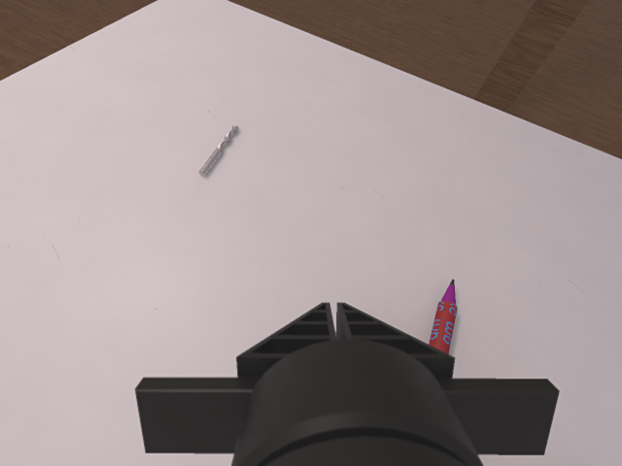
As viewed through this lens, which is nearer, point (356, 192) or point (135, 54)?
point (356, 192)

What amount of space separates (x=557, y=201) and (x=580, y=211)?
25 millimetres

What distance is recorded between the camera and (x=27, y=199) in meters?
0.278

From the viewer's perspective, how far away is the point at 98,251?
0.855 ft

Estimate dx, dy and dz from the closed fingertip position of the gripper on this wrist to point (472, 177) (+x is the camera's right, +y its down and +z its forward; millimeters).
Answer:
(168, -102, 205)

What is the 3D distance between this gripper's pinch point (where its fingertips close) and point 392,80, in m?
0.389

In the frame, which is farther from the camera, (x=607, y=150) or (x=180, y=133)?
(x=607, y=150)

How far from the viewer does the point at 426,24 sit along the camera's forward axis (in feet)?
7.060

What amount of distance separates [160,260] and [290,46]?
351 millimetres

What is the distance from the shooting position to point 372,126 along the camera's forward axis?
0.381 meters

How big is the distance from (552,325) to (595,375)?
44 millimetres

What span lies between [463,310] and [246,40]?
0.431m

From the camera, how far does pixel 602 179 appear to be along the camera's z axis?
38.1 cm

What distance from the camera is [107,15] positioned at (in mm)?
1769

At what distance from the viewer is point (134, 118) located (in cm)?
34.2

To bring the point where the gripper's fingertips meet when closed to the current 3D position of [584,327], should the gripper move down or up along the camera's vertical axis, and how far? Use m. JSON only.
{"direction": "down", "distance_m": 0.041}

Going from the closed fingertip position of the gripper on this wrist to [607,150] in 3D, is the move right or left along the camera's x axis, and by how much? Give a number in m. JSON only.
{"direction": "right", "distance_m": 1.521}

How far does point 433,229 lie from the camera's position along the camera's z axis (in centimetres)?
31.3

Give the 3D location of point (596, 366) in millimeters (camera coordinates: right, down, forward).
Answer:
(230, 108, 260)

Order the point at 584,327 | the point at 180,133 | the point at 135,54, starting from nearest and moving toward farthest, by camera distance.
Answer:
the point at 584,327, the point at 180,133, the point at 135,54

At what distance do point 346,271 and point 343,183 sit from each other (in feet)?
0.324

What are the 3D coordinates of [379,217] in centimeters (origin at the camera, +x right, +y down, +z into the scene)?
(6.6, -1.5, 31.2)

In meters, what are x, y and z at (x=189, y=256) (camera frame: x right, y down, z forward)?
(-0.101, 0.020, 0.268)

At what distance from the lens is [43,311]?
233 millimetres

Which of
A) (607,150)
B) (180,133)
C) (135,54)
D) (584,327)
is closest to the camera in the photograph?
(584,327)

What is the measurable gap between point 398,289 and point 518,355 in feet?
0.343

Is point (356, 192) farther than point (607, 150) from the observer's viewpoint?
No
